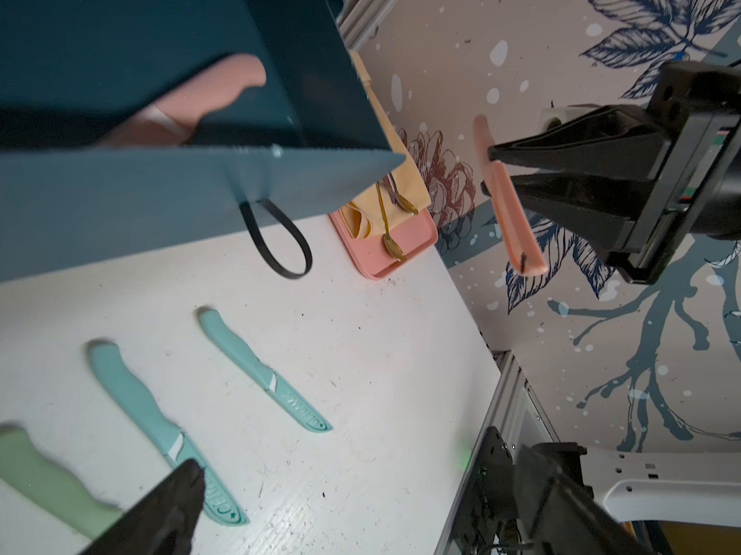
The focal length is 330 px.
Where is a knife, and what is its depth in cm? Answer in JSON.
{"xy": [119, 383], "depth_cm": 23.6}
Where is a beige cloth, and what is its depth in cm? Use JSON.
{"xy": [362, 215], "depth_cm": 48.1}
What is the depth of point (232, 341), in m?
0.299
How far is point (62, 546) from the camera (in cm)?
19.5
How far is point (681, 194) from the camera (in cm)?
15.0
